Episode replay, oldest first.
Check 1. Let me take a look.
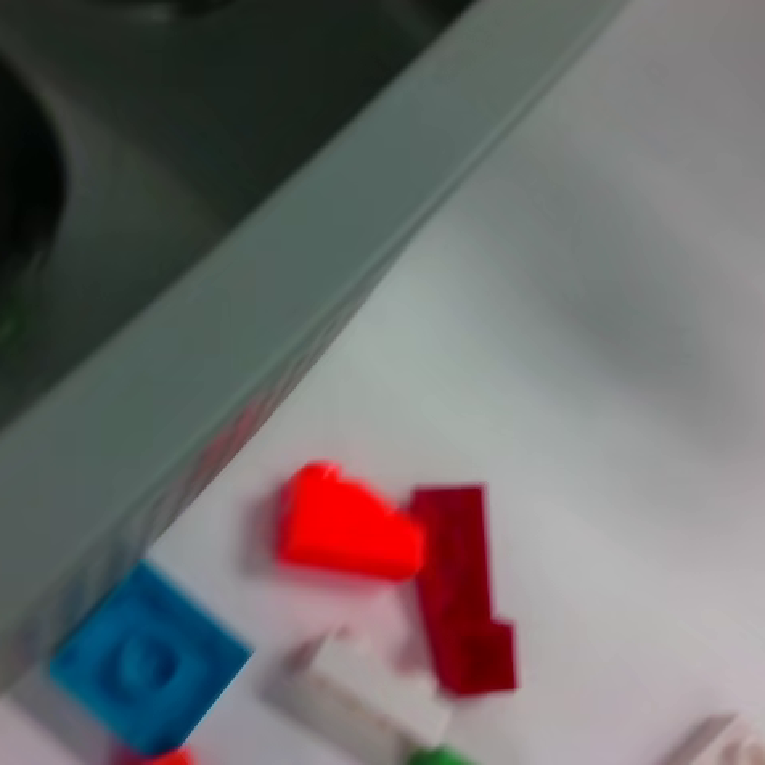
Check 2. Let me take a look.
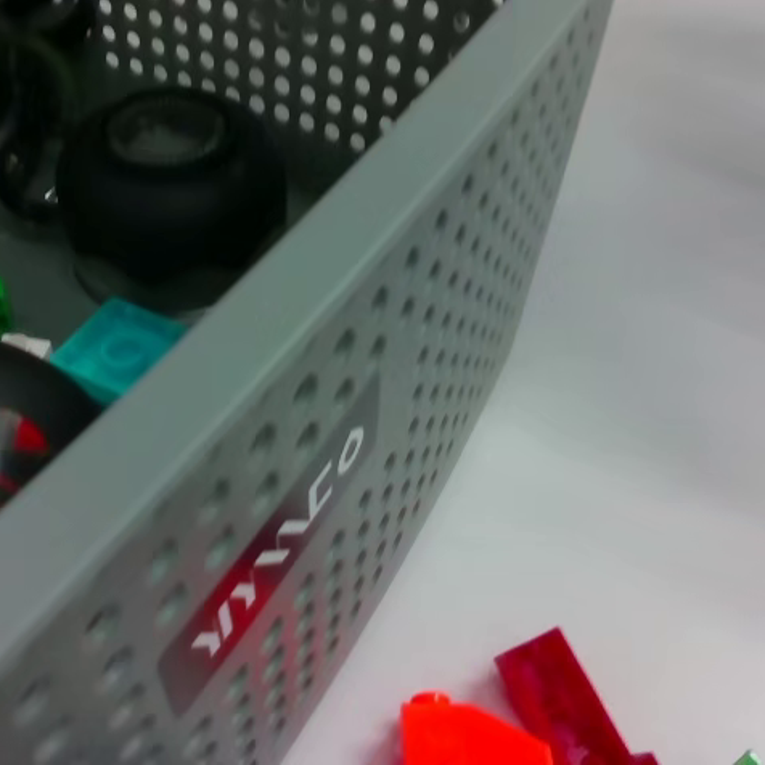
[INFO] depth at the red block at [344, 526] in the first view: 22 centimetres
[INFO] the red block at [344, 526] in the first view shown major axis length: 3 centimetres
